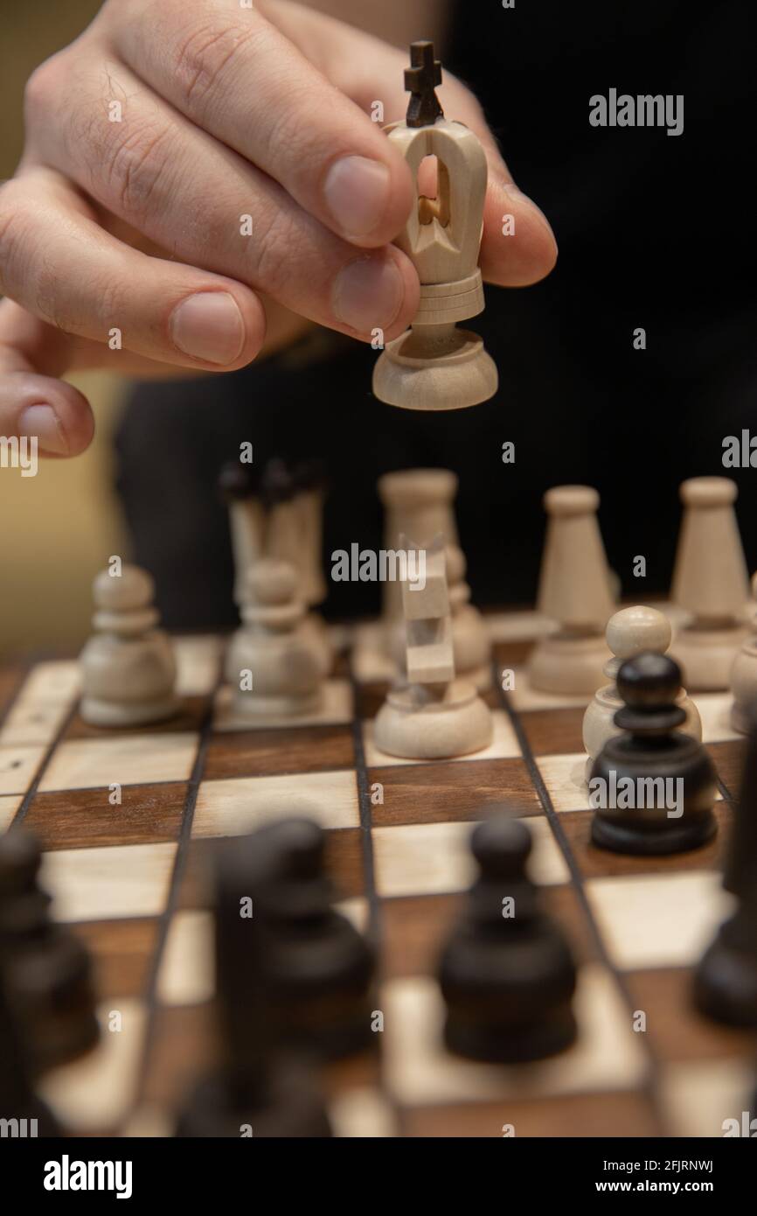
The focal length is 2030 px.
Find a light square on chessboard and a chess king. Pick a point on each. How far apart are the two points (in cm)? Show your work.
Light square on chessboard: at (489, 1081), depth ≈ 32.0 cm
Chess king: at (439, 258), depth ≈ 40.5 cm
Gap in the image plane ≈ 14.4 cm
Depth gap = 40.5 − 32.0 = 8.5 cm
Straight-line distance = √(gap in the image plane² + depth gap²) = √(14.4² + 8.5²) = 16.7 cm
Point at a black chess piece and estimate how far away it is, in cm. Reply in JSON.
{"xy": [248, 1026], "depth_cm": 30.7}
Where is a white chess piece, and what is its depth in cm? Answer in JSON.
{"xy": [430, 680], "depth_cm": 43.0}
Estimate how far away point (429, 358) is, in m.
0.41
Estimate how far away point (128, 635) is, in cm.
47.5
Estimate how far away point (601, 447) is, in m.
0.57
